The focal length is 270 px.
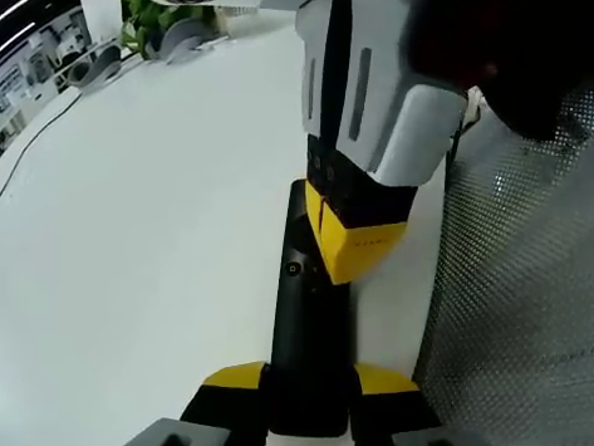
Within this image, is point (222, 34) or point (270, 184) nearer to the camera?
point (270, 184)

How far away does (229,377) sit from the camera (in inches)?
3.20

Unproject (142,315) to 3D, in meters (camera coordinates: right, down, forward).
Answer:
(-0.098, 0.057, 0.140)

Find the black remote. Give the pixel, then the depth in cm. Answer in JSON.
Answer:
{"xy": [309, 337], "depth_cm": 11.8}

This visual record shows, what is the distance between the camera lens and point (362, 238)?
8.9cm

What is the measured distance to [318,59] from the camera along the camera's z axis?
0.085m

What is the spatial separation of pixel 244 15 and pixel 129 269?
0.580 m

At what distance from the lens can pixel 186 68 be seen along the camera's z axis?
14.96 inches

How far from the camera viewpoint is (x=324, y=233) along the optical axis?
0.104 m

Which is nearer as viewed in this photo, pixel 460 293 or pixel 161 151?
pixel 460 293

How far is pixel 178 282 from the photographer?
0.501 ft

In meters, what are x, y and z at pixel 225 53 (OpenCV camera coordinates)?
(-0.135, -0.312, 0.404)

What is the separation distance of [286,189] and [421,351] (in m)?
0.138

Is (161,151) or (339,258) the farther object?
(161,151)

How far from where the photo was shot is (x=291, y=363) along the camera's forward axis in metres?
0.111

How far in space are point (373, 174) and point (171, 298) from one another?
0.456ft

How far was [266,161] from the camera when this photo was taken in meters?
0.210

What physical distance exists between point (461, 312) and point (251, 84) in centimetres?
32.6
